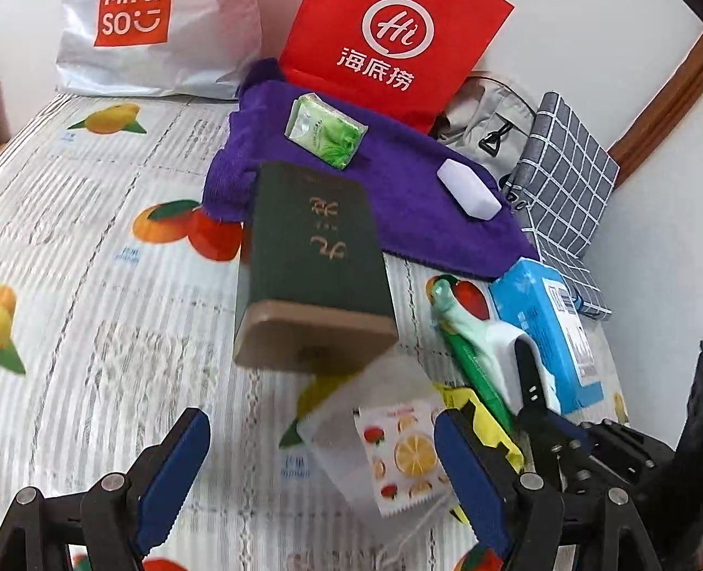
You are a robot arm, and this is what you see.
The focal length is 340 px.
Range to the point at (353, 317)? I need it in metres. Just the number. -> 0.164
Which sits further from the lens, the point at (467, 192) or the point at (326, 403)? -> point at (467, 192)
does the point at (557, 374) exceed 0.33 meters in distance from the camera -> no
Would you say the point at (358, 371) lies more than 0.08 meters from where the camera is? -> yes
